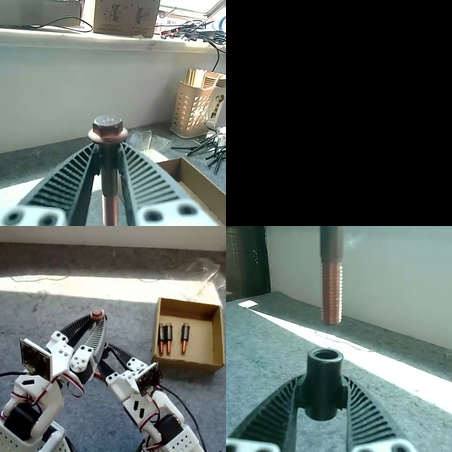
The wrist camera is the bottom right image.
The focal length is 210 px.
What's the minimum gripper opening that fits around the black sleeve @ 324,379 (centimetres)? 2.2
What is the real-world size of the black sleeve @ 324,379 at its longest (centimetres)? 3.9
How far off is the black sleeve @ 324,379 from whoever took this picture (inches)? 4.3
